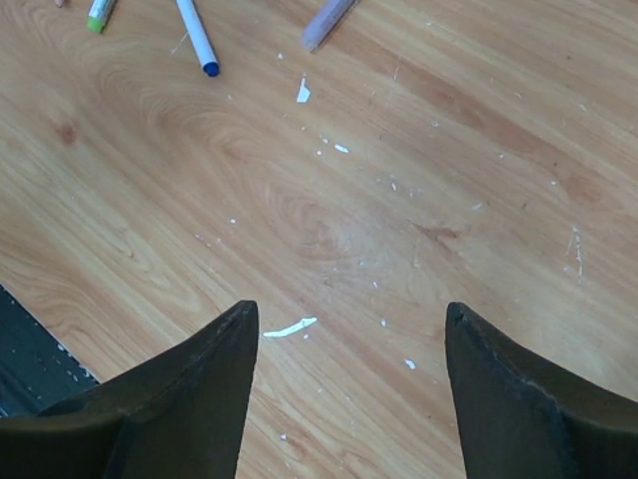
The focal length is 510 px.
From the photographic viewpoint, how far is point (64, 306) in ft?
1.15

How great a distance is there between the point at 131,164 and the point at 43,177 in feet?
0.24

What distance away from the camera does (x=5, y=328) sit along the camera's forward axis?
0.37 metres

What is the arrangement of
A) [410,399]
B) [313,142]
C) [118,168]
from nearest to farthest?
1. [410,399]
2. [313,142]
3. [118,168]

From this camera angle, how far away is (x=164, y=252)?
1.073ft

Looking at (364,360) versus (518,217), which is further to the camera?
(364,360)

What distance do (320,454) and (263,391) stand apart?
0.157ft

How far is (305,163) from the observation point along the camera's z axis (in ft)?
0.98

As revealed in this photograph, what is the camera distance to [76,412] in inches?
2.97

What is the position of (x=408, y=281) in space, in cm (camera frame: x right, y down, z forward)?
(4.8, 2.3, 27.3)

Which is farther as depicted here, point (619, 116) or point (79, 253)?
point (79, 253)

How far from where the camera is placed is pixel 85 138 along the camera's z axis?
354mm

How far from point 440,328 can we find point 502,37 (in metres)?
0.16

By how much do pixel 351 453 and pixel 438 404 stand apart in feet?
0.18

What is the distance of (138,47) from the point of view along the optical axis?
34.4 cm

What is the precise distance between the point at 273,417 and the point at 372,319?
0.08 meters

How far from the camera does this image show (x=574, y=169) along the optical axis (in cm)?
24.8

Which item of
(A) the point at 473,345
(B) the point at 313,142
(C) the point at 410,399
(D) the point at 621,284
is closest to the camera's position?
(A) the point at 473,345

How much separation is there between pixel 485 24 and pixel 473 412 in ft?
0.74

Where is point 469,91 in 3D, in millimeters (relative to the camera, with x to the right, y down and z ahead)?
(81, -79, 268)

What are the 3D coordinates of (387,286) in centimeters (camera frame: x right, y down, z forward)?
(3.8, 2.6, 27.7)

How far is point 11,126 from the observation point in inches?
14.89

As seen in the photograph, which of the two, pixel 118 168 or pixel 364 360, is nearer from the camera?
pixel 364 360
